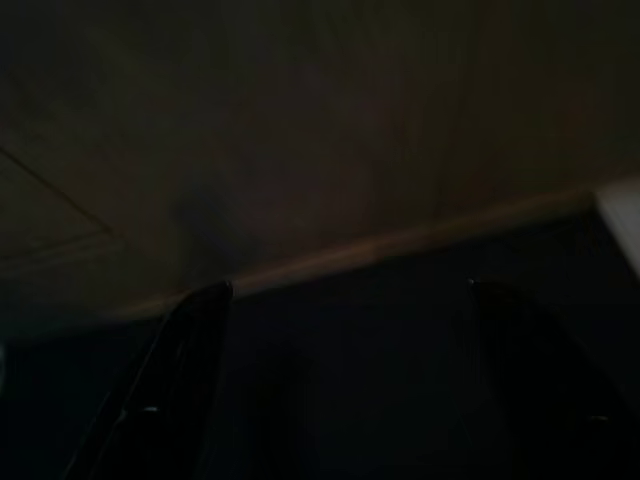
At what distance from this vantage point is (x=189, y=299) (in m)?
0.10
